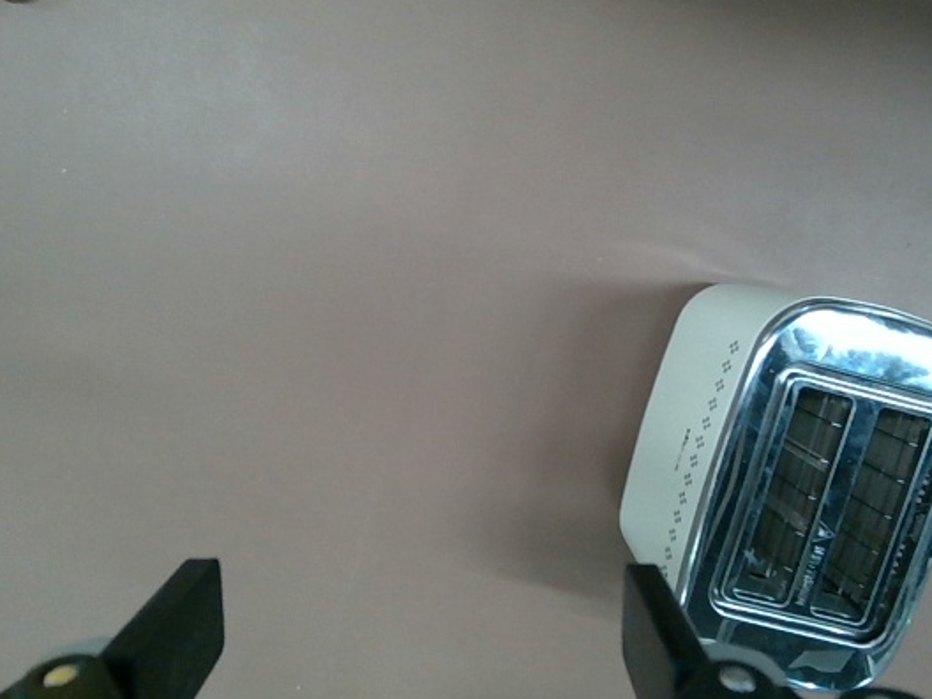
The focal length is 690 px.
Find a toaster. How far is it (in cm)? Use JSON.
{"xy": [812, 422], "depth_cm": 42.8}
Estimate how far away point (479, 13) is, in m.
0.55
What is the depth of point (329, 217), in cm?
56.7
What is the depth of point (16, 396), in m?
0.58
